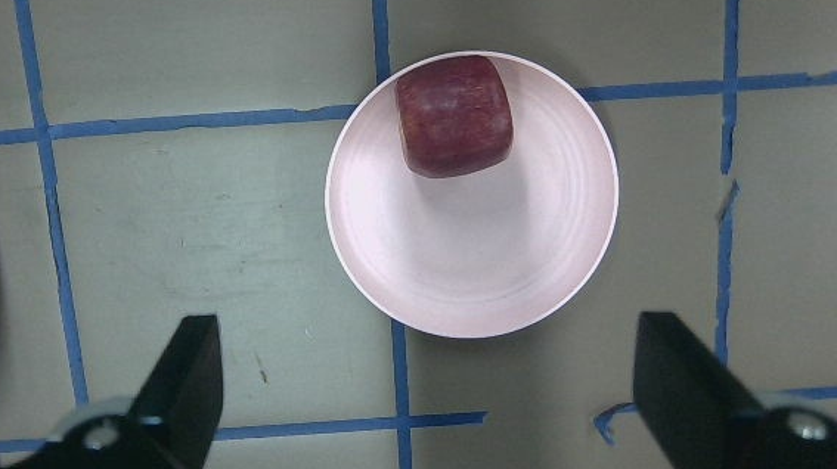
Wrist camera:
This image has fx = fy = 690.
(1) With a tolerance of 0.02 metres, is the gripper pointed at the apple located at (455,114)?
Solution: No
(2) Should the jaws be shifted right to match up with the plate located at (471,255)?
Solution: Yes
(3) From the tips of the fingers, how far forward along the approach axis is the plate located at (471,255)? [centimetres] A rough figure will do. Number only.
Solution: 32
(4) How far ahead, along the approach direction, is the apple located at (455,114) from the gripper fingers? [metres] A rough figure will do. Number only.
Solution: 0.25
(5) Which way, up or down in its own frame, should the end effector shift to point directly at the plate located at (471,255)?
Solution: down
